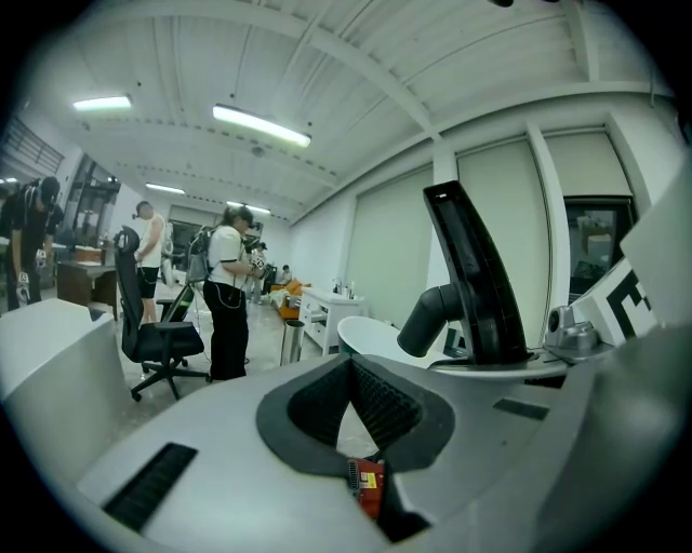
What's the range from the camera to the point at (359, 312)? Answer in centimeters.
205.4 cm
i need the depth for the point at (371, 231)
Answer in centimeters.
243.6 cm
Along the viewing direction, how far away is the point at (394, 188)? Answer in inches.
85.7 in
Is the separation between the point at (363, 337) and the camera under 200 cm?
Yep
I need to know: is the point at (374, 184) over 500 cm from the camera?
Nope
